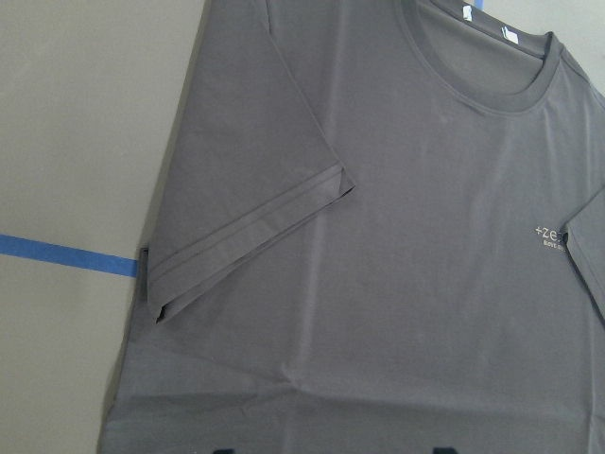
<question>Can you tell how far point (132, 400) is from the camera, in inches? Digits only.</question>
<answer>9.6</answer>
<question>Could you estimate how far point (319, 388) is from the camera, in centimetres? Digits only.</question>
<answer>29.0</answer>
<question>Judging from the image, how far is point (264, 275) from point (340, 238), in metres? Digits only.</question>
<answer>0.063</answer>
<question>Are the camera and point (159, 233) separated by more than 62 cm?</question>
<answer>No</answer>
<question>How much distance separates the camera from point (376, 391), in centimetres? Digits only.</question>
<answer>30.6</answer>
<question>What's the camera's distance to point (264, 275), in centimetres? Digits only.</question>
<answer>28.8</answer>
